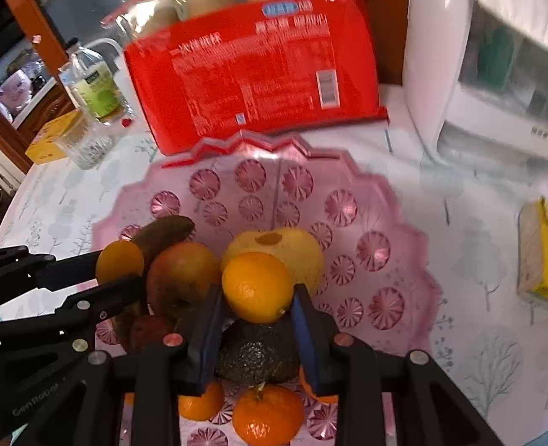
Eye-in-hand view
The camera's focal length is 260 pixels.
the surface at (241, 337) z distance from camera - 15.1 centimetres
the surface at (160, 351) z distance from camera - 6.9 centimetres
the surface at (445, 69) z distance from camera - 15.8 centimetres
